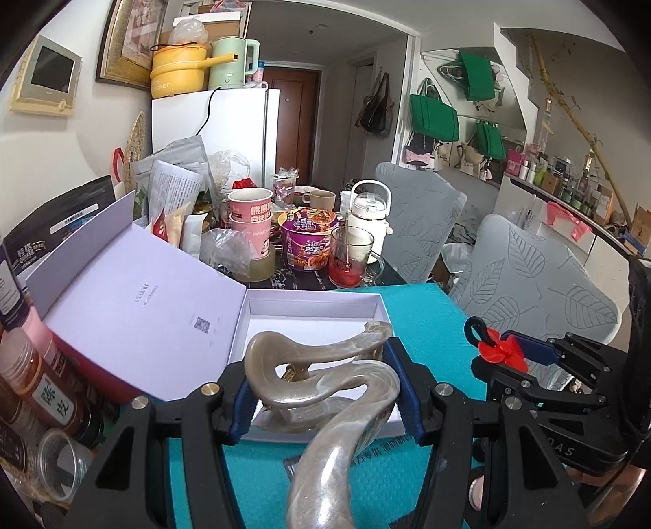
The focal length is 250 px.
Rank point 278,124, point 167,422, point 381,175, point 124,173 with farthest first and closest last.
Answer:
point 278,124 > point 381,175 > point 124,173 > point 167,422

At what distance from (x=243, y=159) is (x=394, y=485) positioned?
2.617ft

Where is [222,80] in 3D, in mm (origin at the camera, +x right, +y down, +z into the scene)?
(-383, -732, 668)

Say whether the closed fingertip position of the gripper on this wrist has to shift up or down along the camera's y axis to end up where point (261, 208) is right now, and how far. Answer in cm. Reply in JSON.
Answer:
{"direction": "up", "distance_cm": 15.7}

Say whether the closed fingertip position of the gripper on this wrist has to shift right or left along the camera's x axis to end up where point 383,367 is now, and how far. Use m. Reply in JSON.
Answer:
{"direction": "right", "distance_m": 0.024}

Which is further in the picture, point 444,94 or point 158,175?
point 444,94

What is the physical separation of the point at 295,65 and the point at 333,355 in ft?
13.108

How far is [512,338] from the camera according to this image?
0.503 feet

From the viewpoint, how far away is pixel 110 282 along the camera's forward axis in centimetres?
21.7

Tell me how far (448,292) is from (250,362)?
1760mm

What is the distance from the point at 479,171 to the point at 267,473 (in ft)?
8.716

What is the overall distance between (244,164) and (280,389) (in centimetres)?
71.8

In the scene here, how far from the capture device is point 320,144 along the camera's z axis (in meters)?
3.426

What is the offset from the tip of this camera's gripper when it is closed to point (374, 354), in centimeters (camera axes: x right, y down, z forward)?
(2.4, 0.2, -1.8)

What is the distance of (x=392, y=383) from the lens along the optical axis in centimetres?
8.6

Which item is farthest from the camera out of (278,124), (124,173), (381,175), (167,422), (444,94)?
(278,124)

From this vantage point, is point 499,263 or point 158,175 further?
point 499,263

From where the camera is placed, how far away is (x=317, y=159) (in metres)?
3.588

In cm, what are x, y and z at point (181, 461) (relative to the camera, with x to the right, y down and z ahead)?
(-16.9, 21.9, 19.7)

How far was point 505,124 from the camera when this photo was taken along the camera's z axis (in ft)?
5.617

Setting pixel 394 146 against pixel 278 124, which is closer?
pixel 394 146

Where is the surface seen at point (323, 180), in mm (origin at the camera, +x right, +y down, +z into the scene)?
(-14, -1413, 3513)

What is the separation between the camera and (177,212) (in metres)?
0.386

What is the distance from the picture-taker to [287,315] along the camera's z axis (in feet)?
1.367

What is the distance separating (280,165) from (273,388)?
13.053ft

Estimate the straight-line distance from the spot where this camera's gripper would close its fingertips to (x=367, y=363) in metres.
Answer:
0.038

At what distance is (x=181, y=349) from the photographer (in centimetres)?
23.7
